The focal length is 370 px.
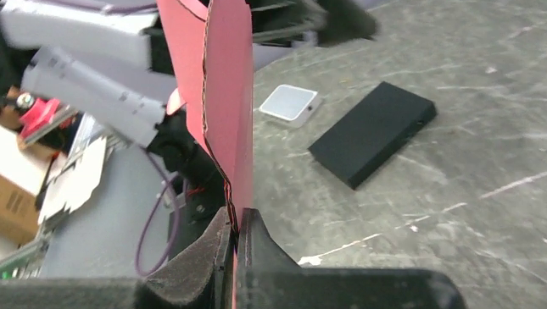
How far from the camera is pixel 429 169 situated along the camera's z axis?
47.3 centimetres

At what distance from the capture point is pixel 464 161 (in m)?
0.456

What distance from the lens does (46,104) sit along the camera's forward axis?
55.93 inches

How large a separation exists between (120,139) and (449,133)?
815mm

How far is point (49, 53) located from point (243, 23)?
49.0cm

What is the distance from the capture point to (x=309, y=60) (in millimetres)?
768

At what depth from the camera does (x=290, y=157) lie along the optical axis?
61.2 cm

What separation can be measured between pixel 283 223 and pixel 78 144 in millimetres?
865

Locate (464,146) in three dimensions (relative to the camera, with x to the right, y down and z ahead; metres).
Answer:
(0.237, -0.009, 0.469)

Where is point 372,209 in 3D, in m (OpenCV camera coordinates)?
(0.127, 0.071, 0.476)

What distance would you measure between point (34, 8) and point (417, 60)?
0.549m

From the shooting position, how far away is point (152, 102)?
580 millimetres

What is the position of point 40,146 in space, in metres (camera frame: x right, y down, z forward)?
(-2.130, -0.069, 3.243)

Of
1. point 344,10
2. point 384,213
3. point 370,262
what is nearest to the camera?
point 344,10

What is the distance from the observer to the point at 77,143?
112.5 centimetres

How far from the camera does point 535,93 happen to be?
18.38 inches

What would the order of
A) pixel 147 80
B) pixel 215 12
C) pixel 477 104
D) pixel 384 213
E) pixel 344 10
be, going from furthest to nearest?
pixel 147 80
pixel 477 104
pixel 384 213
pixel 344 10
pixel 215 12

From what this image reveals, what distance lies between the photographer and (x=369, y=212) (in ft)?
1.563

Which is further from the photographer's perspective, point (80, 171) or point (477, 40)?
point (80, 171)

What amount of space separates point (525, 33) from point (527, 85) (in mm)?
104

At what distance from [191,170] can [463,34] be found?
1.607ft

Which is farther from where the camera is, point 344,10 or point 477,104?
point 477,104

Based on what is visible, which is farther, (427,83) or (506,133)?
(427,83)
